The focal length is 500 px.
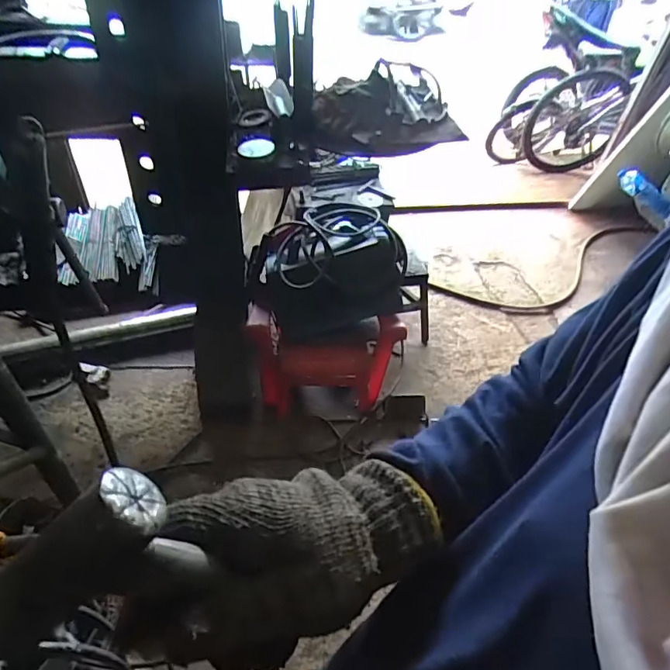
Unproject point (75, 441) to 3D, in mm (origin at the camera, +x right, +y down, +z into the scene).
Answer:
(-760, 312, 1465)

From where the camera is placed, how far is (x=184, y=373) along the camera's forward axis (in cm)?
166.5

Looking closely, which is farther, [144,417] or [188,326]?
[188,326]

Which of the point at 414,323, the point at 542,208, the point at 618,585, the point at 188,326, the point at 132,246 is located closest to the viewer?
the point at 618,585

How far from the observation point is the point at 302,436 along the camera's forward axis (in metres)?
1.54

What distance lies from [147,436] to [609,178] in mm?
2229

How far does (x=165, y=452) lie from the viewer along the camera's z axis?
4.836ft

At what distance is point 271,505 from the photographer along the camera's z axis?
0.819ft

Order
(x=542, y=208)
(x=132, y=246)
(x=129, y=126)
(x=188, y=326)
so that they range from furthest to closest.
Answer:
(x=542, y=208) > (x=188, y=326) > (x=132, y=246) > (x=129, y=126)

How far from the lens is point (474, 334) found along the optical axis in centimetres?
192.4

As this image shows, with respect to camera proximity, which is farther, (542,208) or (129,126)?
(542,208)

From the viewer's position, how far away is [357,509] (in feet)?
0.90

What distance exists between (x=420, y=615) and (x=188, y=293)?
4.769 feet

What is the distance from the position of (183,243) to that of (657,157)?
5.476 feet

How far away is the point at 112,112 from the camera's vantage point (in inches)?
42.66

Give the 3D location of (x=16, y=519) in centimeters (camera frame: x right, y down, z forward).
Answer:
(-74.3, 43.0, 116.7)

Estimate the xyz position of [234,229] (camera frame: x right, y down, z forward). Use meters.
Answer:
(-0.299, -0.312, 1.486)

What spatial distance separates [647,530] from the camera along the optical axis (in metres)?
0.14

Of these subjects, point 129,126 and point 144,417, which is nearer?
point 129,126

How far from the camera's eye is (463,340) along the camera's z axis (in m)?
1.90

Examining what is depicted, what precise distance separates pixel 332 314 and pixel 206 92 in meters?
0.67

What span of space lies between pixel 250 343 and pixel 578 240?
172.1cm

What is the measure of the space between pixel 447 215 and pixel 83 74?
168.6 cm
